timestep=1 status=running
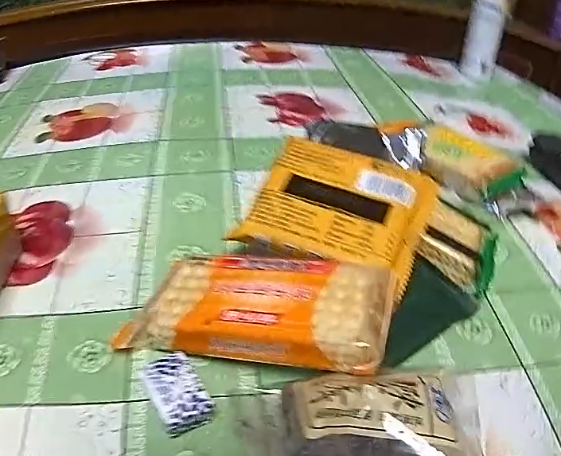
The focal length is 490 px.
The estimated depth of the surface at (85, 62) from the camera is 60.1 cm.
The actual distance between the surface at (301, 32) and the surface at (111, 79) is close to 88.6 cm.
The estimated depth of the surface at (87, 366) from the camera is 21.6 cm.
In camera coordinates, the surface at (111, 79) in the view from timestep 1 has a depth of 54.1 cm.
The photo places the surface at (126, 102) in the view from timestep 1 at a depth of 47.8 cm.
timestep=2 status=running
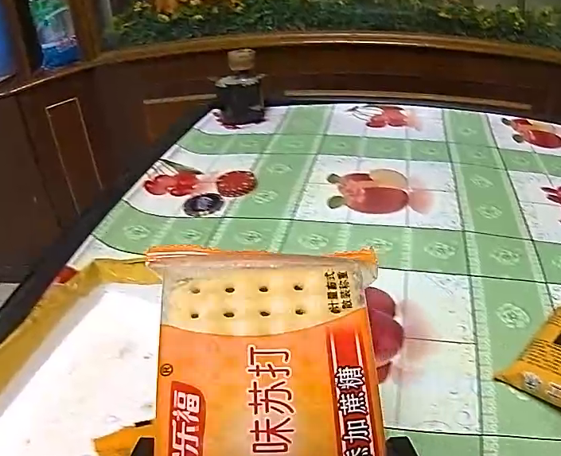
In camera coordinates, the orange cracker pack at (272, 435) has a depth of 10.1 cm.
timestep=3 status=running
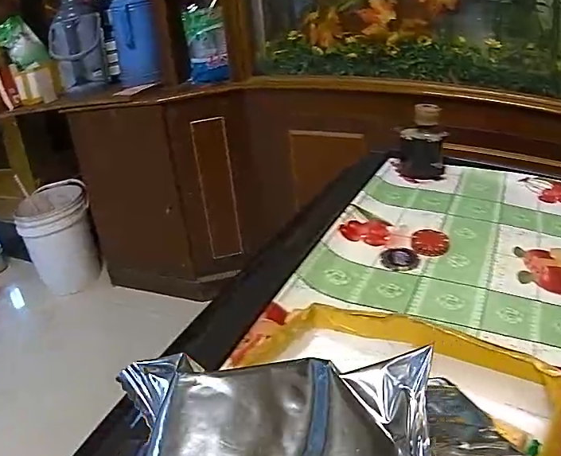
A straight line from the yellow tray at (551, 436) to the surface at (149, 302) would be 165.2 cm long.
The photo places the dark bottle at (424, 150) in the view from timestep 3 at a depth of 60.5 cm.
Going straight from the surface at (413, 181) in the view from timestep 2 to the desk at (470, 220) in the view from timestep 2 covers 8.1 cm.
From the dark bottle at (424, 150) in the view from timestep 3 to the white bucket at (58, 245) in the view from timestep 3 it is 153.5 cm.
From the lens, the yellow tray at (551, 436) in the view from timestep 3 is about 21.3 cm away.
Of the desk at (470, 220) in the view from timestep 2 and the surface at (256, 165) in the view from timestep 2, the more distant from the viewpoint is the surface at (256, 165) in the view from timestep 2.
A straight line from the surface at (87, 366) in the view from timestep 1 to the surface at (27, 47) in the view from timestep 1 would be 124.0 cm long.
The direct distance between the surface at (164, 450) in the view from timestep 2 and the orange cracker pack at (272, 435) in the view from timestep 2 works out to 2.4 cm.
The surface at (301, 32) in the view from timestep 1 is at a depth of 130.3 cm.
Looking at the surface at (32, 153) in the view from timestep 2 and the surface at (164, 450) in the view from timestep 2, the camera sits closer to the surface at (164, 450) in the view from timestep 2.
